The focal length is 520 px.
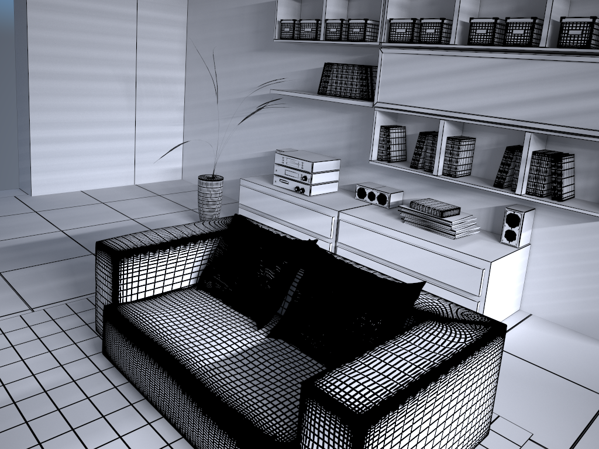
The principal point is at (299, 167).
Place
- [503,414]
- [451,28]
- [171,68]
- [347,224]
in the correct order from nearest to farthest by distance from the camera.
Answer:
1. [503,414]
2. [451,28]
3. [347,224]
4. [171,68]

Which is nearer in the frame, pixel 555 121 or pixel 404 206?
pixel 555 121

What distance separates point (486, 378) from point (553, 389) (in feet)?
2.87

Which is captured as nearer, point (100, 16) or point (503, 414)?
point (503, 414)

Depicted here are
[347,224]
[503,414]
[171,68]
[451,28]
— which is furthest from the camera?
[171,68]

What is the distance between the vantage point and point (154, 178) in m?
5.90

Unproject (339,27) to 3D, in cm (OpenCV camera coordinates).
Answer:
(30, -105, 386)

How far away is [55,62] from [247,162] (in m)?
2.05

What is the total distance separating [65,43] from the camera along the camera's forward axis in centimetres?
494

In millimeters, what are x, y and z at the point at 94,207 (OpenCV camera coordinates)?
(-1911, 373, 4805)

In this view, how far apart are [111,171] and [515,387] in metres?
4.42

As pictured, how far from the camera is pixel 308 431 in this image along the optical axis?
148 cm

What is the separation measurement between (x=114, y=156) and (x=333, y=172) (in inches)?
104

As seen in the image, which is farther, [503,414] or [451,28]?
[451,28]

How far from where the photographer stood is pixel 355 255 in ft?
11.6

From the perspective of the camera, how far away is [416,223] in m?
3.41

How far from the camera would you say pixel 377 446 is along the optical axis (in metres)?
1.41

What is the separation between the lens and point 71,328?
270 centimetres

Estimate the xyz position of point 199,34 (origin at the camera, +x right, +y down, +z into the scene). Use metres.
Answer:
(-1.10, -1.45, 5.66)

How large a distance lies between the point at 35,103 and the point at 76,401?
3.50 m

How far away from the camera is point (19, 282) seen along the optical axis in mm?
3182

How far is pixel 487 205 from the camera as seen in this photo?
11.3 feet

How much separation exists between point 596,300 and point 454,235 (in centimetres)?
87
